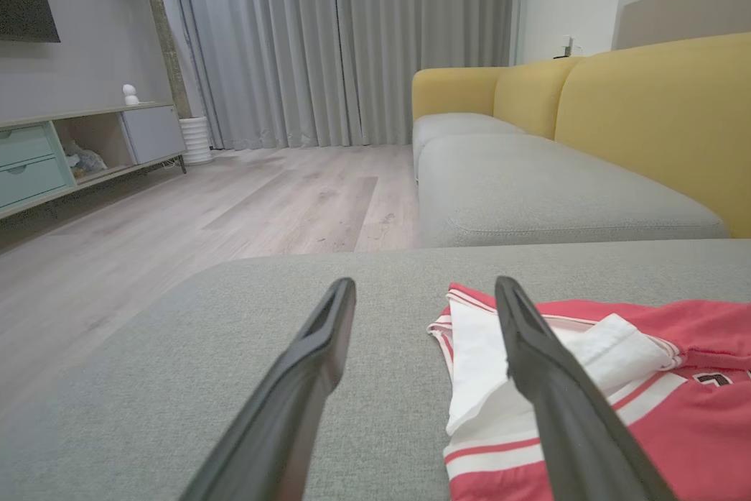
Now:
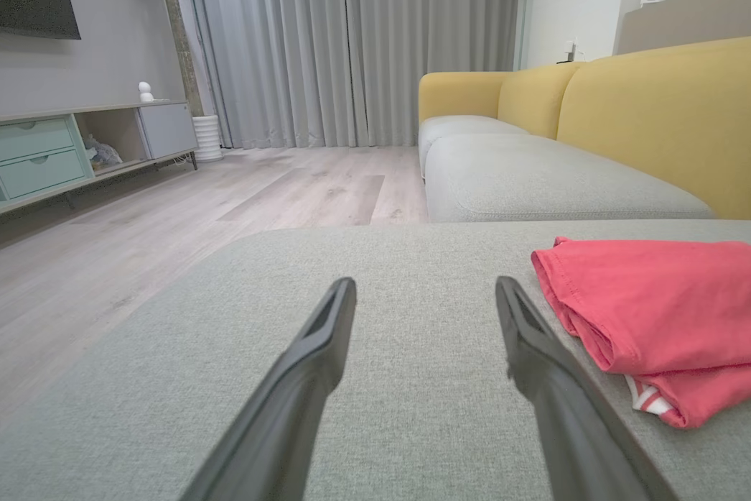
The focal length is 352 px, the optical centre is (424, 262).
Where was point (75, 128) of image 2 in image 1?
[54, 135]
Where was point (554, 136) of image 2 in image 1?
[552, 136]
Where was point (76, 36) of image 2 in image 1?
[55, 39]
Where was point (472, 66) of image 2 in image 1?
[467, 59]
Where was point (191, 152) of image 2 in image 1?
[179, 156]
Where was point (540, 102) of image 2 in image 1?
[536, 99]
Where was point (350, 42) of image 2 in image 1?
[341, 38]
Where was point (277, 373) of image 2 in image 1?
on the gripper
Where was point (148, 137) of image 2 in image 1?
[132, 142]
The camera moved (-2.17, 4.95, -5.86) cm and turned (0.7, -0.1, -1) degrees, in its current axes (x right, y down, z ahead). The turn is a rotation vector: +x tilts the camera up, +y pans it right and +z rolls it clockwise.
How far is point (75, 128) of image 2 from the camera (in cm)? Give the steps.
Match in image 1: (54, 135)
Lens distortion: too large to triangulate
Estimated depth ≈ 160.9 cm
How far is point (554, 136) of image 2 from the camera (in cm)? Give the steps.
Match in image 1: (552, 136)
Lens distortion: small
With the camera's turn undone = (552, 136) rotated by (-0.7, 0.1, 1) degrees = (554, 143)
Disparity in y = 143 - 136 = 7 px, too small to triangulate
Estimated depth ≈ 168.4 cm
